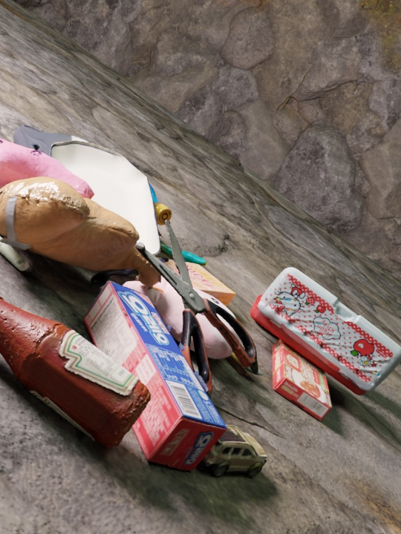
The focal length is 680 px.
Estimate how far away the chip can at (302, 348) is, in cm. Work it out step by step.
Edge pixels: (252, 305), (394, 368)
Real size across the line of sight ≈ 24.6 cm
Apparent size = √((394 - 252)² + (368 - 305)²) = 155 px
Distance = focal length · real size / apparent size = 680 · 24.6 / 155 = 107.9 cm
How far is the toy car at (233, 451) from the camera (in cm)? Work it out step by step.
Edge pixels: (246, 432), (214, 476)
Real size across the line of sight ≈ 5.1 cm
Apparent size = √((246 - 214)² + (476 - 432)²) = 54 px
Distance = focal length · real size / apparent size = 680 · 5.1 / 54 = 64.2 cm
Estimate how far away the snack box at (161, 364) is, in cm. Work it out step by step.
Edge pixels: (102, 287), (199, 462)
Real size across the line of sight ≈ 19.1 cm
Apparent size = √((199 - 102)² + (462 - 287)²) = 200 px
Distance = focal length · real size / apparent size = 680 · 19.1 / 200 = 64.9 cm
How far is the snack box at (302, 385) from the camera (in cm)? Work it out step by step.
Edge pixels: (272, 361), (331, 405)
Real size across the line of sight ≈ 10.2 cm
Apparent size = √((331 - 272)² + (405 - 361)²) = 74 px
Distance = focal length · real size / apparent size = 680 · 10.2 / 74 = 93.7 cm
